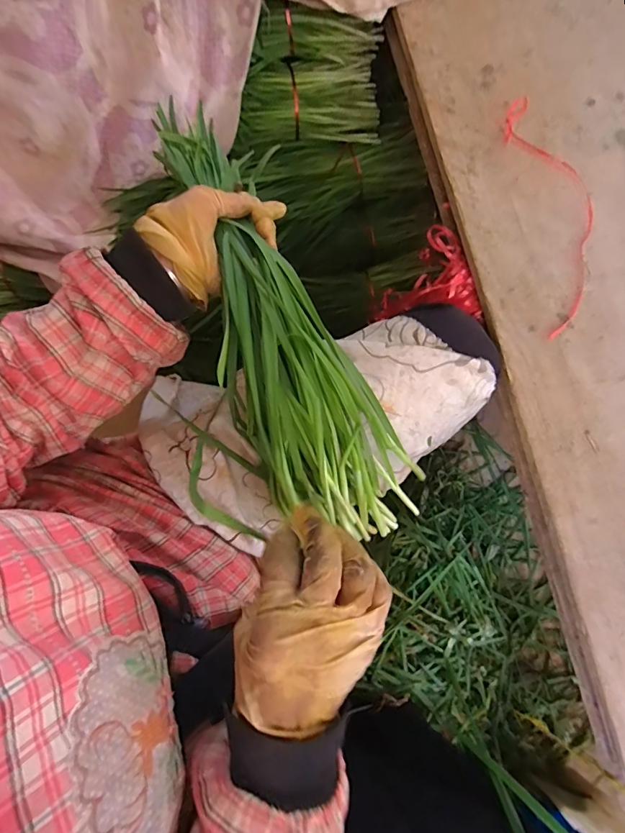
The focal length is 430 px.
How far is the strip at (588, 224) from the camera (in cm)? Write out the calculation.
Endpoints: (523, 97), (572, 322)
True span ≈ 23.1 cm
Span in the image = √((572 − 523)² + (322 − 97)²) = 230 px
Distance = focal length × true span / span in the image = 430 × 23.1 / 230 = 43.2 cm
